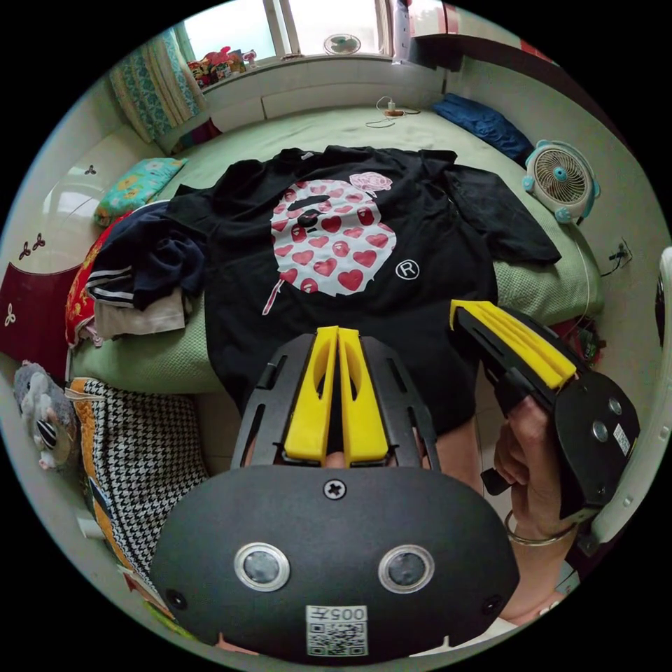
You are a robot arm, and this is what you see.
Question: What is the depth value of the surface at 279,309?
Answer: 303 mm

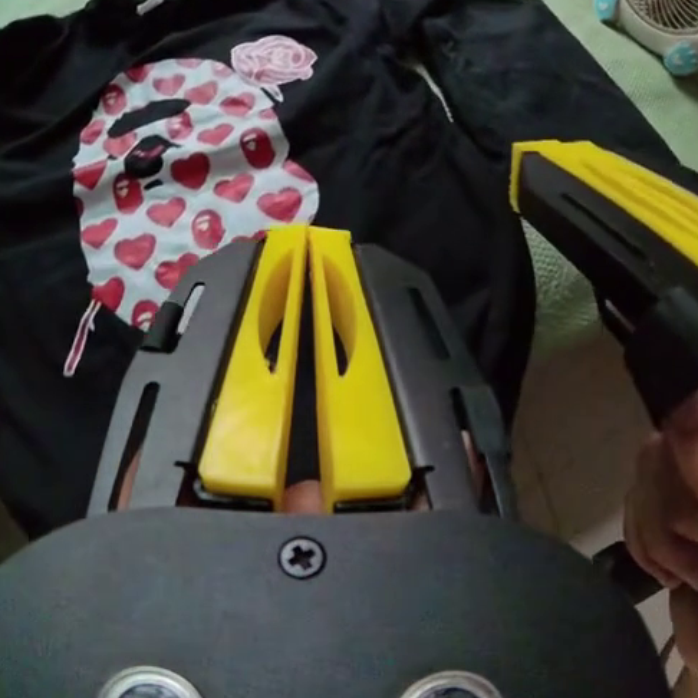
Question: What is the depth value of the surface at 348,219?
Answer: 319 mm

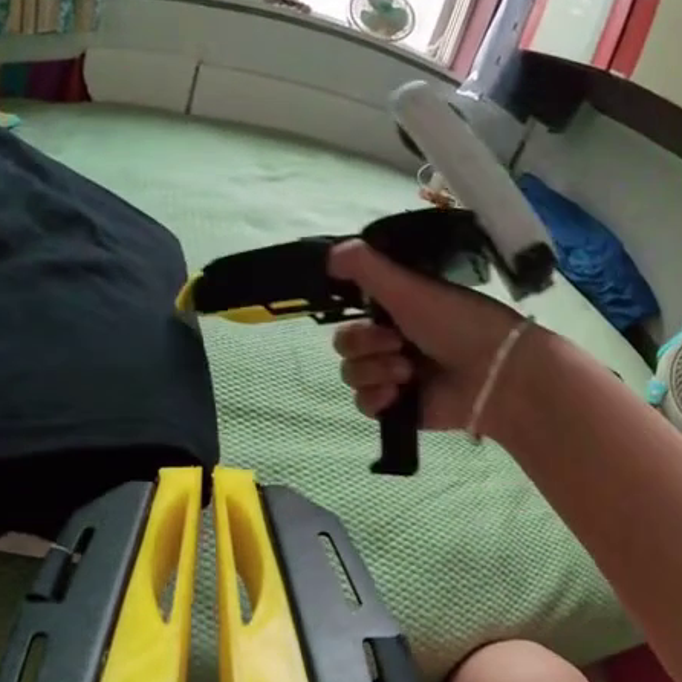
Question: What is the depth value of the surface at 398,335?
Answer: 226 mm

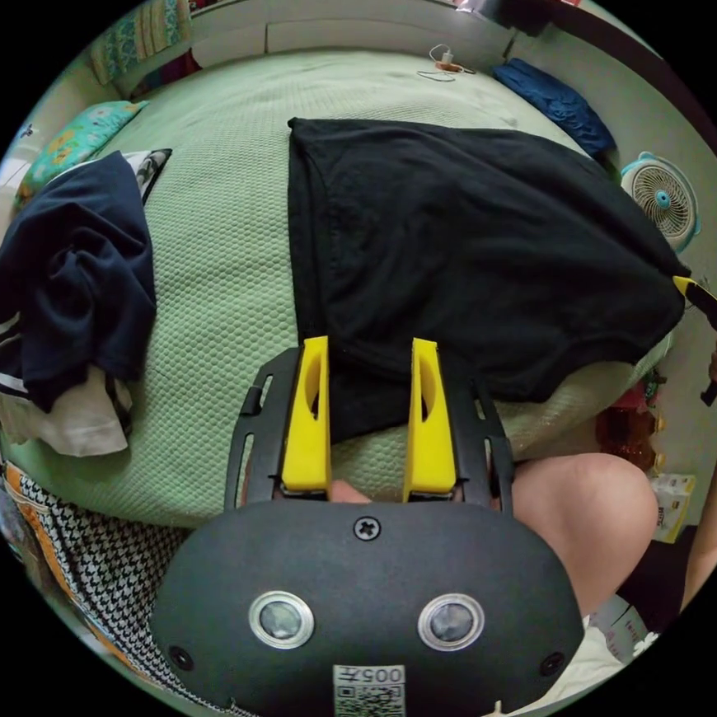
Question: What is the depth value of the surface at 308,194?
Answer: 188 mm

